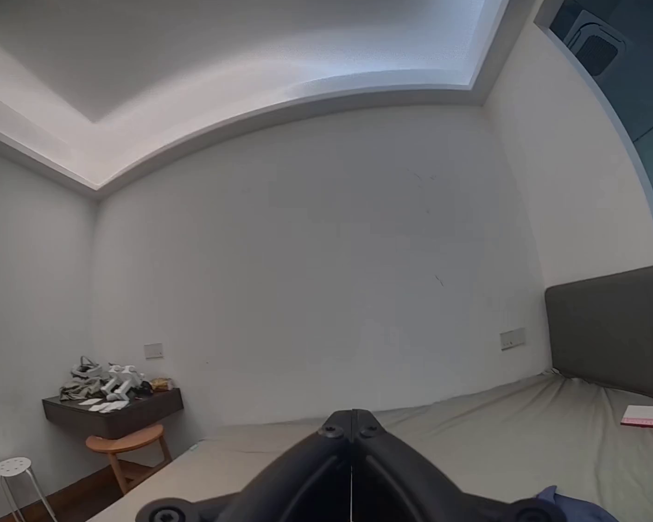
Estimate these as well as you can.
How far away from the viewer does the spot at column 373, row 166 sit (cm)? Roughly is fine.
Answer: That's 150 cm.
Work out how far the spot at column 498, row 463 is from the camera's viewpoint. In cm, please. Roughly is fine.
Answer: Looks like 50 cm.
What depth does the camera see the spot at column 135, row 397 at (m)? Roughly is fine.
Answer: 1.09 m, roughly.
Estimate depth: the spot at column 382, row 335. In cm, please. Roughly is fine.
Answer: About 129 cm.
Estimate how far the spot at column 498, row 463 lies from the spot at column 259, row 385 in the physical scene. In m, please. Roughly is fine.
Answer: Looks like 1.21 m.
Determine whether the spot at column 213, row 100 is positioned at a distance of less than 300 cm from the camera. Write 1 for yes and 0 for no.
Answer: 1
